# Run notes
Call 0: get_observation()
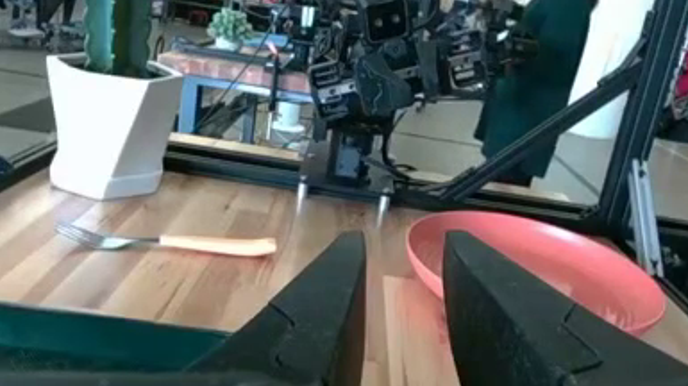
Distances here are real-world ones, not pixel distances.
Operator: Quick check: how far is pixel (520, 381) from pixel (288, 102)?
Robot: About 1865 millimetres.
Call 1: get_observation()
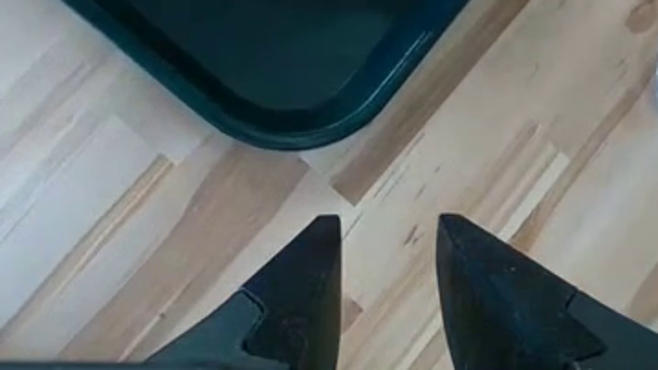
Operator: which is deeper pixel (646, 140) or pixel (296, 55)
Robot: The farther one is pixel (646, 140).
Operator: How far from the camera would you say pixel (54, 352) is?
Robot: The camera is 310 millimetres from pixel (54, 352).
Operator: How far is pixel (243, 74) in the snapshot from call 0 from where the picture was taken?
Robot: Around 1803 millimetres.
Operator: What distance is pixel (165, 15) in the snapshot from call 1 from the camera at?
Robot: 308 millimetres, roughly.
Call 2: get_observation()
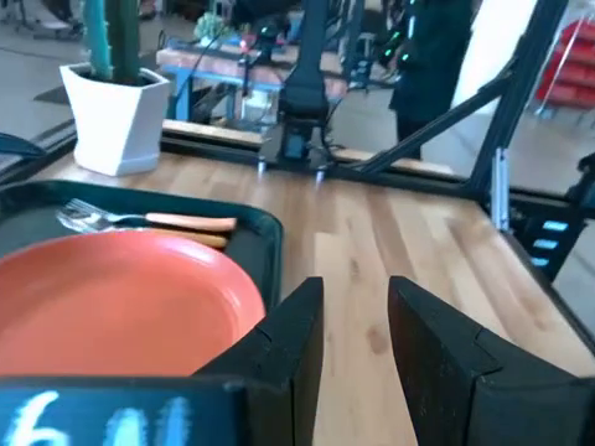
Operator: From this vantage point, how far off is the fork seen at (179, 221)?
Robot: The camera is 527 millimetres from the fork seen at (179, 221).
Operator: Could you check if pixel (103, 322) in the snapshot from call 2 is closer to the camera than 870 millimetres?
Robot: yes
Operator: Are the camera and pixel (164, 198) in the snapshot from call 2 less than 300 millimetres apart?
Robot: no
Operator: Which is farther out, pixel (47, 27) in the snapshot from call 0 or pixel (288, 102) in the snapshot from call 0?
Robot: Probably pixel (47, 27) in the snapshot from call 0.
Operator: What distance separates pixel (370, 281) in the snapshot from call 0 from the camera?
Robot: It's 553 millimetres away.
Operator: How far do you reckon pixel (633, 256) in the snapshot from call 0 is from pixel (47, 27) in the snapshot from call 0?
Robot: Straight line: 5326 millimetres.
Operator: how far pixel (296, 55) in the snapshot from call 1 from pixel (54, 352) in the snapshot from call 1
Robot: Close to 199 millimetres.
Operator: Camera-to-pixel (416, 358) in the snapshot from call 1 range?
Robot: Around 356 millimetres.
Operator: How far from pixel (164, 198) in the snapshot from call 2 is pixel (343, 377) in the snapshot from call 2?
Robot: Somewhere around 340 millimetres.
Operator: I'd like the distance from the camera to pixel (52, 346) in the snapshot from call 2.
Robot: About 342 millimetres.
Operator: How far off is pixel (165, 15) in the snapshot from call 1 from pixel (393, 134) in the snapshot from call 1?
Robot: They're about 141 millimetres apart.
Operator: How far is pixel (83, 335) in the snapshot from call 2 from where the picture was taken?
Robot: Somewhere near 355 millimetres.
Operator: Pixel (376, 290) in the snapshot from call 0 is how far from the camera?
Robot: It's roughly 535 millimetres from the lens.
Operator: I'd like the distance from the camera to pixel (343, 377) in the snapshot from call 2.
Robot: Maybe 353 millimetres.
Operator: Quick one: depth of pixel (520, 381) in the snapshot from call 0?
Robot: Pixel (520, 381) in the snapshot from call 0 sits about 70 millimetres away.
